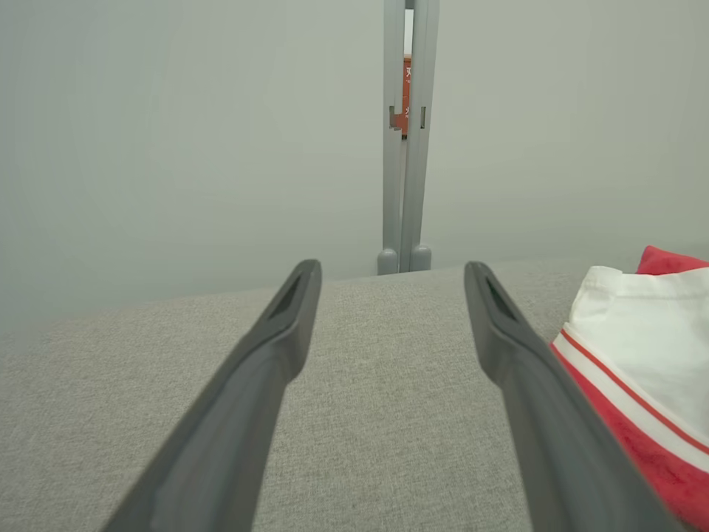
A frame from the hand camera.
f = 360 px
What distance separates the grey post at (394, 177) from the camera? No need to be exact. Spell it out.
Six hundred thirty millimetres.
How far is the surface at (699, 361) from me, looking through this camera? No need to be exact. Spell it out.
One hundred seventy-nine millimetres.
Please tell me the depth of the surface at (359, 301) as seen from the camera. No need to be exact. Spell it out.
Three hundred fifty-six millimetres.
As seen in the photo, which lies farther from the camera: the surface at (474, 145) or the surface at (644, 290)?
The surface at (474, 145).
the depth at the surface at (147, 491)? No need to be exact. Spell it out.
Fifty-four millimetres.
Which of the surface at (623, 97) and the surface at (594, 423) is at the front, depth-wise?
The surface at (594, 423).
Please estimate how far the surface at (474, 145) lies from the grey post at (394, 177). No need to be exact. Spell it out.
One hundred fifty-two millimetres.
